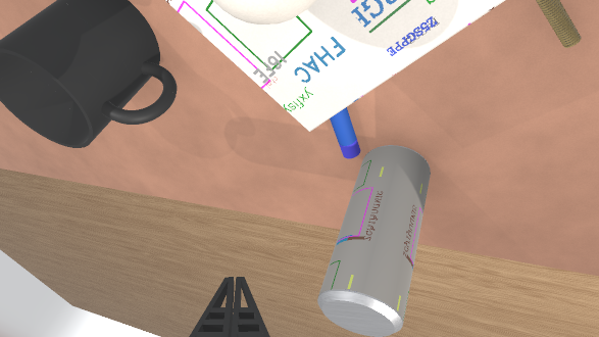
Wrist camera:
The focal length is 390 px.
For the fingertips to be even with the bolt at pixel (554, 11), the arm must advance 126 mm.
To be in line with the can at pixel (378, 244), the fingertips should slide 78 mm right.
Relative to my fingers, the battery at pixel (345, 134) is on my right.
